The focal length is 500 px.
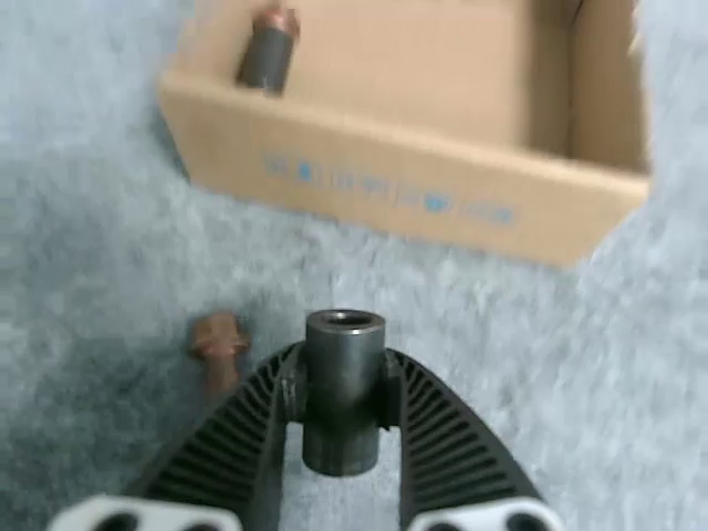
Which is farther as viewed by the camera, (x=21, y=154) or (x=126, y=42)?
(x=126, y=42)

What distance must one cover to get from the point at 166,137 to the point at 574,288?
16.9cm

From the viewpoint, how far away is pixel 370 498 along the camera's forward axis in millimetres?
149

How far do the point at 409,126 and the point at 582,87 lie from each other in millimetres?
79

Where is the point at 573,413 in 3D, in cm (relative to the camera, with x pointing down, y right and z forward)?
(4.9, 6.8, 16.6)

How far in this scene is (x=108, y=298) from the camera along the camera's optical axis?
0.17 meters

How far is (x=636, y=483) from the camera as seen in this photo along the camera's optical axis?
15.8cm

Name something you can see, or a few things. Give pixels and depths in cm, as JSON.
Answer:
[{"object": "upright black sleeve", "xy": [341, 382], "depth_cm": 11.3}, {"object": "box", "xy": [398, 183], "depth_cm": 16.3}]

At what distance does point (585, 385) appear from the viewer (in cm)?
17.1

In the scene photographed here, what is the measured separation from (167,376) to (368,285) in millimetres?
73

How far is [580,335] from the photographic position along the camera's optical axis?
179 mm

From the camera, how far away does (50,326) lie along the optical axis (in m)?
0.16

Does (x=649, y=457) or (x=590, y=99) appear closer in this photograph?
(x=649, y=457)

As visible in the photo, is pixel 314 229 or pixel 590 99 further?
pixel 590 99

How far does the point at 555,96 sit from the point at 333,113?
0.432 ft

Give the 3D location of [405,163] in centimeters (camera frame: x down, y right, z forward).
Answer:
(-3.2, 1.2, 15.4)

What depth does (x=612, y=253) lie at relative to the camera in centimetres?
19.7

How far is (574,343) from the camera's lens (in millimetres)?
177
